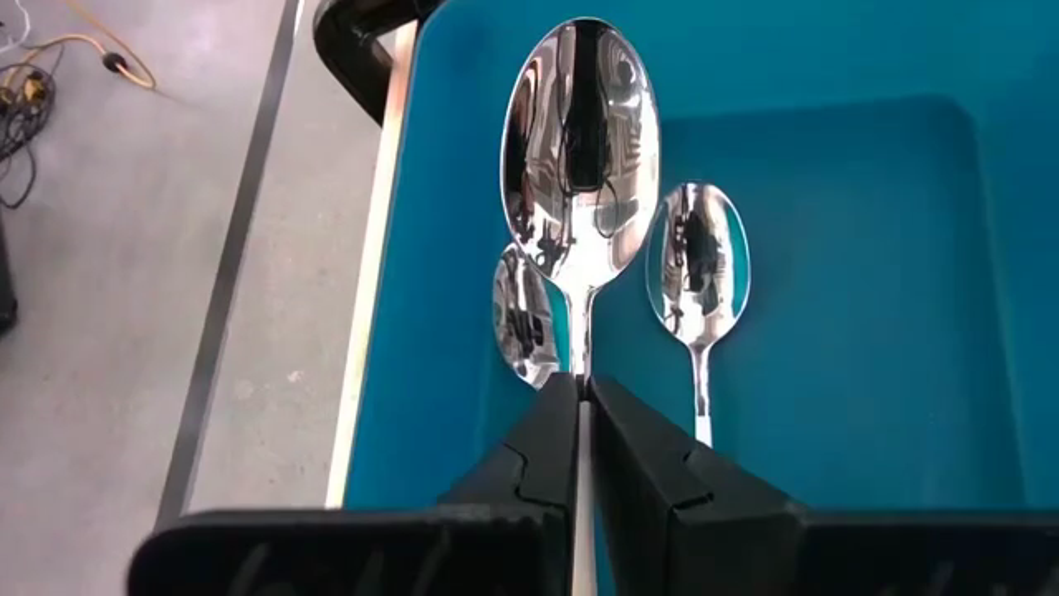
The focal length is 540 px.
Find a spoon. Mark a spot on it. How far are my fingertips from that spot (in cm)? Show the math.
Where the fingertips would meet: at (583, 396), depth ≈ 11.0 cm
Spoon: at (697, 250), depth ≈ 16.9 cm
Ahead = object depth - fingertip depth = 16.9 - 11.0 = 5.9 cm
Right of the fingertips ≈ 4.1 cm
Down from the fingertips ≈ -3.5 cm
Distance = √(ahead² + right² + down²) = √(5.9² + 4.1² + (-3.5)²) = 8.0 cm
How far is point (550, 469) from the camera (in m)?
0.066
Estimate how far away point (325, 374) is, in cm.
123.2
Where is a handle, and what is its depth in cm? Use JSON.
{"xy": [340, 48], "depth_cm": 25.2}
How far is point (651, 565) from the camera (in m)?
0.066
